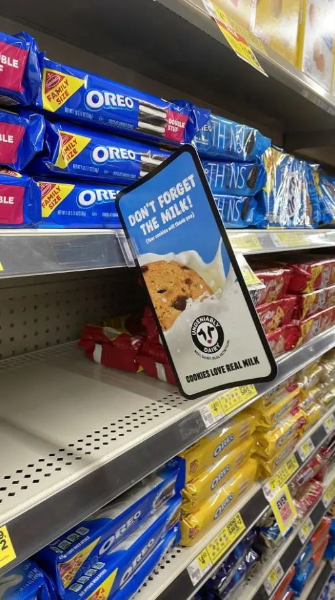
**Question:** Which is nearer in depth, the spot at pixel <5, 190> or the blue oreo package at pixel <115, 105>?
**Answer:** The spot at pixel <5, 190> is in front.

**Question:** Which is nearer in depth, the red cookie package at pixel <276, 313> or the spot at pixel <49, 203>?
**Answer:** The spot at pixel <49, 203> is in front.

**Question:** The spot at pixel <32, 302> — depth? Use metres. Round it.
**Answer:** Looks like 1.32 metres.

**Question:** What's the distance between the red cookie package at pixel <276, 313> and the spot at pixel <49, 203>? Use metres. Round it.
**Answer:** Close to 0.71 metres.

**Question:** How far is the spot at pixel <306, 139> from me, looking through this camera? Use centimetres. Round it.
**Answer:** The spot at pixel <306, 139> sits about 198 centimetres away.

